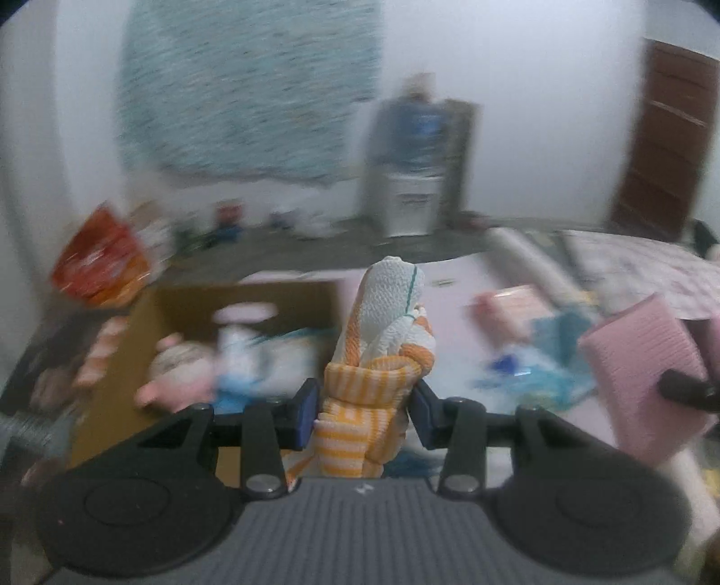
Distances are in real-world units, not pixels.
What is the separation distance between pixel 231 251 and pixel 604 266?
1.54 metres

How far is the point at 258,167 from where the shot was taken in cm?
159.0

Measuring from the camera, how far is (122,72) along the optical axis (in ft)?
3.41

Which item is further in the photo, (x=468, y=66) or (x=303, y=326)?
(x=468, y=66)

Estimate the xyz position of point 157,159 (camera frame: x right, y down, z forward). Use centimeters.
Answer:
(-106.3, -73.8, 138.9)

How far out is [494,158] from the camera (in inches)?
70.41

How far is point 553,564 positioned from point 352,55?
1.83 metres

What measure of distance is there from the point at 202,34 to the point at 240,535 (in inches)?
72.35

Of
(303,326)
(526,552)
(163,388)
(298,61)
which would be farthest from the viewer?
(298,61)

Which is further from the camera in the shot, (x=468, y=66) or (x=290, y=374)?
(x=468, y=66)

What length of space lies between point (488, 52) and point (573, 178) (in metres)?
1.13

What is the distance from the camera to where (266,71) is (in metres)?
1.30

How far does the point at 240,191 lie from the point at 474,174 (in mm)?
1336

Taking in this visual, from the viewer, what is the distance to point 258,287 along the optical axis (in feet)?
1.41

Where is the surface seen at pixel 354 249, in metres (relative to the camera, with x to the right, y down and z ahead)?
(-0.046, -0.268, 1.663)

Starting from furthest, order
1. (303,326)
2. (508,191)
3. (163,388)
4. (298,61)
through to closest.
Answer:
(508,191) → (298,61) → (303,326) → (163,388)

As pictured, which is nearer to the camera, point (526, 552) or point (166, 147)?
point (526, 552)

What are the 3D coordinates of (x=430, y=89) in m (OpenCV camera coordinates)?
(0.327, -1.051, 1.397)

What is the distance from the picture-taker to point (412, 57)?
54.00 inches

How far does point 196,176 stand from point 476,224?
5.372ft

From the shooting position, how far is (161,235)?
143.7cm

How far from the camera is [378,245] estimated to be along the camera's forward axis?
171.8 centimetres

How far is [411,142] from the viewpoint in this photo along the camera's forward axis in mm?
1512
